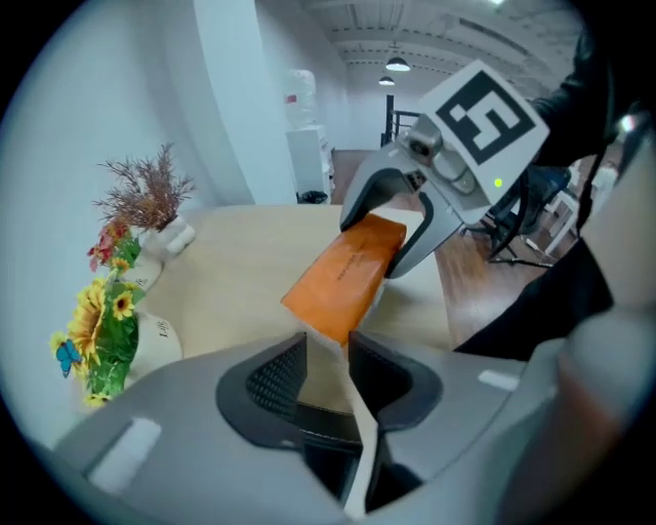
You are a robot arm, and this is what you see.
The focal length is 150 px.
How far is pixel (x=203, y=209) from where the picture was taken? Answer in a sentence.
I'd say 0.476 m.
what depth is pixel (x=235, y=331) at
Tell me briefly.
Roughly 0.201 m.
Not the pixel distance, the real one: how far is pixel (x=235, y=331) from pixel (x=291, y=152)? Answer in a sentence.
The distance is about 1.469 m.
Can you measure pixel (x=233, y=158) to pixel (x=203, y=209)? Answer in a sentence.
I get 0.382 m.
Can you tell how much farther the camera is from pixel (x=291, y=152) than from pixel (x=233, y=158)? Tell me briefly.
By about 0.546 m.
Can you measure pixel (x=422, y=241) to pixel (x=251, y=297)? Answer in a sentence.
My estimate is 0.251 m.
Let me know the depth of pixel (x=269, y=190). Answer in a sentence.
That's 0.967 m.
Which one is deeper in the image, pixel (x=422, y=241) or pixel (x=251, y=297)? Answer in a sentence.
I think pixel (x=251, y=297).
